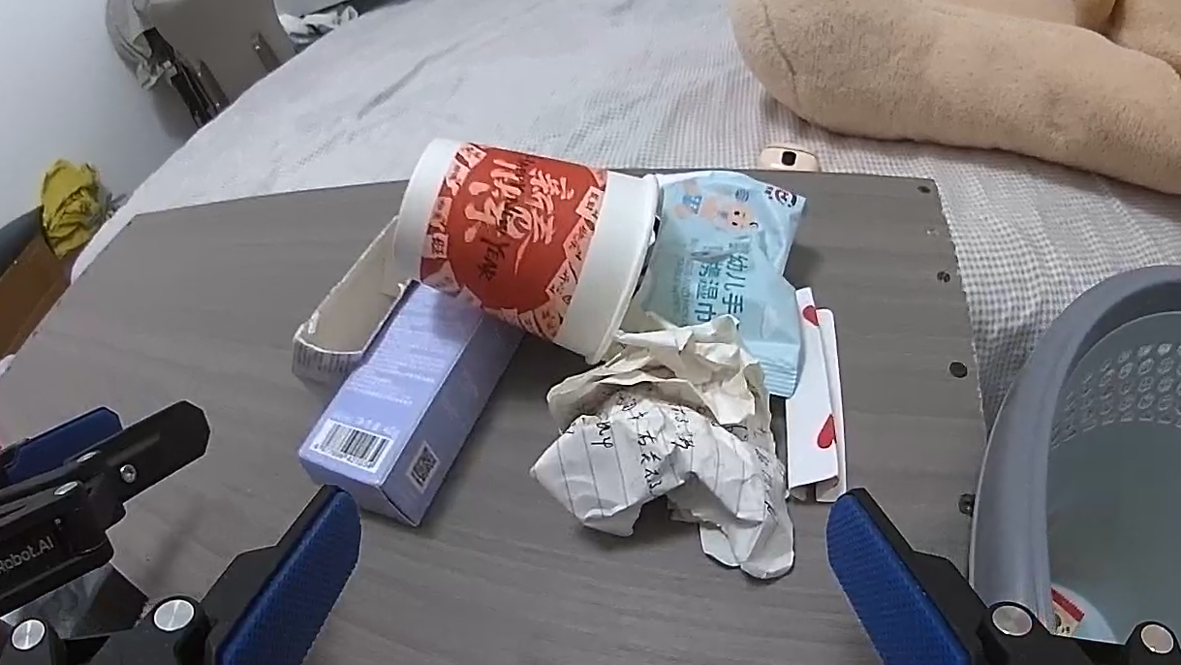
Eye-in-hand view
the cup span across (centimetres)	5.6
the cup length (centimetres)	8.0
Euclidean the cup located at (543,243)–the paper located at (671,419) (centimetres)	6.7
